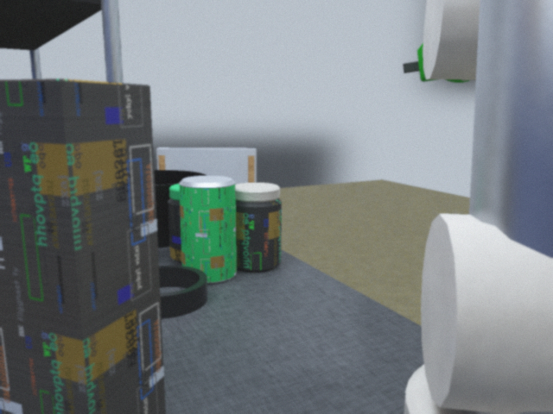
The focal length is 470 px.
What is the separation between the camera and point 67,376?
22.4 centimetres

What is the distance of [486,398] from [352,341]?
200 mm

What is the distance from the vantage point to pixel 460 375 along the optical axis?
224 millimetres

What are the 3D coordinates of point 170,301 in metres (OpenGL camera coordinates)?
(-0.105, -0.094, -0.463)

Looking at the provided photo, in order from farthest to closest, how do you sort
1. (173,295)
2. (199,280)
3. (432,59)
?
(199,280) > (173,295) > (432,59)

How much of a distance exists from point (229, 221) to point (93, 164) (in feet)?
1.112

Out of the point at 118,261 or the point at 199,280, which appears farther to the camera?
the point at 199,280

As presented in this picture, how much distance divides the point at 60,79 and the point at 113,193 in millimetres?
58

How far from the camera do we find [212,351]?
0.404m

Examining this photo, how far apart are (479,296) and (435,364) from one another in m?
0.065

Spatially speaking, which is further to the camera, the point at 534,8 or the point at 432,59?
the point at 432,59

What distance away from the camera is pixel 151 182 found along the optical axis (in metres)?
0.252

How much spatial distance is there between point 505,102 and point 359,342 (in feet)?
0.840

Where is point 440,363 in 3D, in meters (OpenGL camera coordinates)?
(0.088, -0.084, -0.252)

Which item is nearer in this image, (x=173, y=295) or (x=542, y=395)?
(x=542, y=395)

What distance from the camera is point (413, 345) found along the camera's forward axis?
1.369 ft

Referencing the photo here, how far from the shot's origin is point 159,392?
277 mm

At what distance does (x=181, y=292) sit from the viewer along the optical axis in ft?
1.538

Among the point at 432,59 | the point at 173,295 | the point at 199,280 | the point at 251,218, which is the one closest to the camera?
the point at 432,59

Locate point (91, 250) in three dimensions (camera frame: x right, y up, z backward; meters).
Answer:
(-0.085, -0.020, -0.215)

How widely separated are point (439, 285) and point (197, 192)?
32.5cm

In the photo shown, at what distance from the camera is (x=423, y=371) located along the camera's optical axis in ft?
1.027

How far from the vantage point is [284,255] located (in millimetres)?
664
